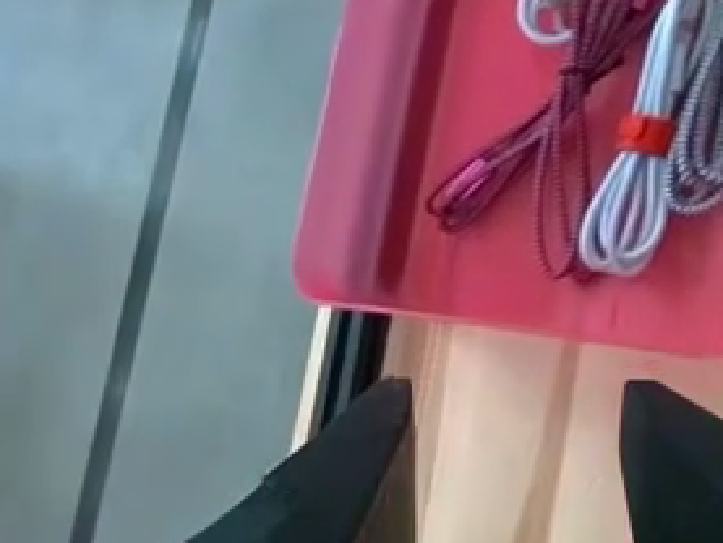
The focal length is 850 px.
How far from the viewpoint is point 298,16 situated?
1711 mm

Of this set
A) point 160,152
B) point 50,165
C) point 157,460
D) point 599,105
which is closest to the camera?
point 599,105

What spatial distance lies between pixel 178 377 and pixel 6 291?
2.231 ft

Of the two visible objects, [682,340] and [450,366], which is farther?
[450,366]

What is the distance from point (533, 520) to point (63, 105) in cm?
206.9

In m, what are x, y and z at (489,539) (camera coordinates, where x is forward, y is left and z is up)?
(0.333, -0.052, -0.107)

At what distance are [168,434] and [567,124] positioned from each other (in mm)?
1513

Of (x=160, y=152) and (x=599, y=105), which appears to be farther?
(x=160, y=152)

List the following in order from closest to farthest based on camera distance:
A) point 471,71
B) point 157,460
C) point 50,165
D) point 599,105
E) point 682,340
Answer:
1. point 682,340
2. point 599,105
3. point 471,71
4. point 157,460
5. point 50,165

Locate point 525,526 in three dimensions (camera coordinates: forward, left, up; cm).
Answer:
(32.4, -6.5, -9.9)

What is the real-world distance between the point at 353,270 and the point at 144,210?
62.94 inches

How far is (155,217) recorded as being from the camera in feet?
6.140

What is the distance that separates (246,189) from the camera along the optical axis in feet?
5.618

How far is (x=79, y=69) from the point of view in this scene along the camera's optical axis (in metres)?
2.159

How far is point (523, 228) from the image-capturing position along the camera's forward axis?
1.149ft

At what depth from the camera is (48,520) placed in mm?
1914

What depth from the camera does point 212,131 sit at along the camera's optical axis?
1.806 meters

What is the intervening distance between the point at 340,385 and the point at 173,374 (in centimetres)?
142.5

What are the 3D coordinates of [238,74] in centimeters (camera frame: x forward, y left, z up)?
(179.2, 24.7, 40.7)

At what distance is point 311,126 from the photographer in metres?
1.631

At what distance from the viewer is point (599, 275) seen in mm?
325

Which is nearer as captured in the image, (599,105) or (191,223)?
(599,105)

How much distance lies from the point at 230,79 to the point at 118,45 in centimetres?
42.9
